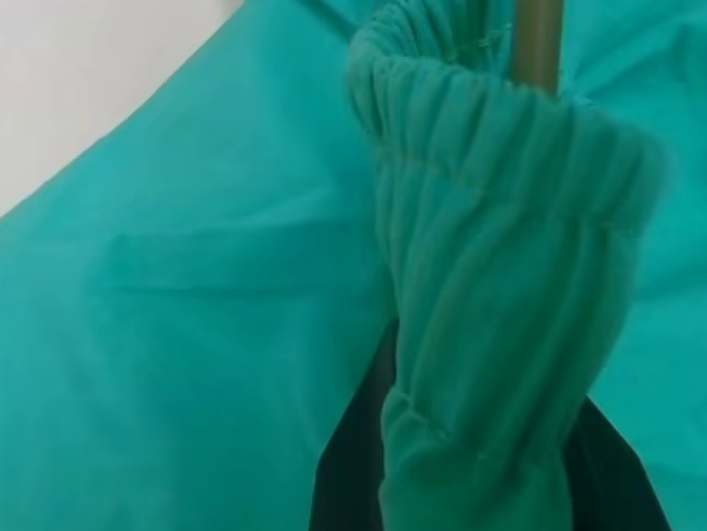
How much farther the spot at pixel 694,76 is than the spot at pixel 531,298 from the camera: 7.0 cm.
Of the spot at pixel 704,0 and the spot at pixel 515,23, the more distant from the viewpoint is the spot at pixel 704,0.
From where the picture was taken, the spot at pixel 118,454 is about 11.8 cm away.
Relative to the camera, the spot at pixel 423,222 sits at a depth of 6.1 cm.
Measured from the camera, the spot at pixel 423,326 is 6.1 cm away.
